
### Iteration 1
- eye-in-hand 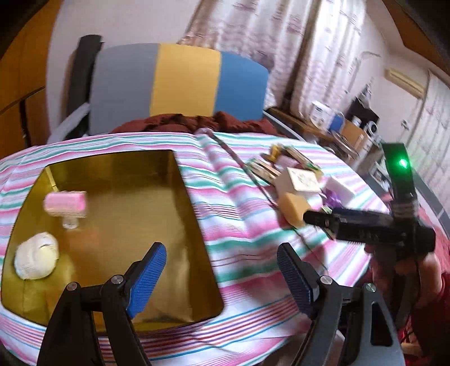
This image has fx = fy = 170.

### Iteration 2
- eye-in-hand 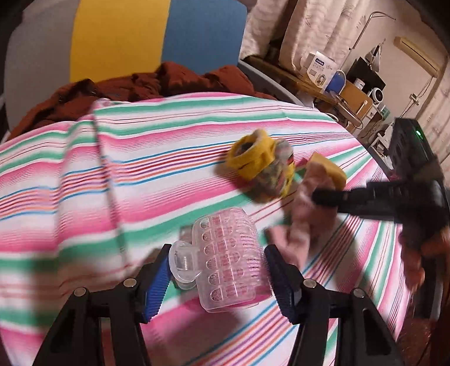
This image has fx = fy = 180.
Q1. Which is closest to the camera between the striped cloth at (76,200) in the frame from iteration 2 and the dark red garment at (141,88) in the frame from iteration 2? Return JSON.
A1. {"answer": "striped cloth"}

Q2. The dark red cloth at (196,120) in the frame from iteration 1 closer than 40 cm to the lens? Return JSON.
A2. {"answer": false}

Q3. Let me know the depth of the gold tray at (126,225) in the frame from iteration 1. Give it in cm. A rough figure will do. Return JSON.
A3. {"answer_cm": 22}

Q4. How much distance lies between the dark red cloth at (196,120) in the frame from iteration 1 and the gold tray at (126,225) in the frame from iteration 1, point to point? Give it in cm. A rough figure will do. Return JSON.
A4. {"answer_cm": 80}

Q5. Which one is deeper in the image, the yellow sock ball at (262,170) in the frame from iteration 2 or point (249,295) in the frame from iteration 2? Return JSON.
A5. {"answer": "yellow sock ball at (262,170) in the frame from iteration 2"}

